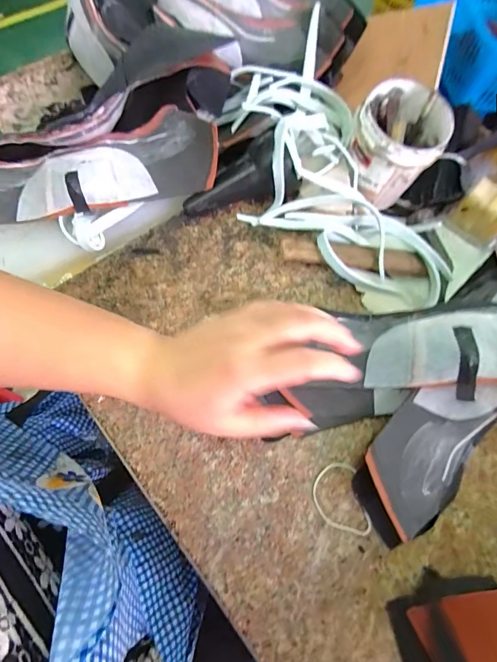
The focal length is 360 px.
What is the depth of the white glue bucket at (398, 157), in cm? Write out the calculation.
Opposite edges: (446, 100), (358, 189)
Physical size ≈ 14.1 cm
Size in pixels = √((446 − 358)² + (189 − 100)²) = 125 px
Depth = focal length × physical size / size in pixels = 360 × 14.1 / 125 = 40.6 cm
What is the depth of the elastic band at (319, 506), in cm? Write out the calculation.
Opposite edges: (336, 462), (360, 537)
Physical size ≈ 6.8 cm
Size in pixels = √((360 − 336)² + (537 − 462)²) = 79 px
Depth = focal length × physical size / size in pixels = 360 × 6.8 / 79 = 31.0 cm
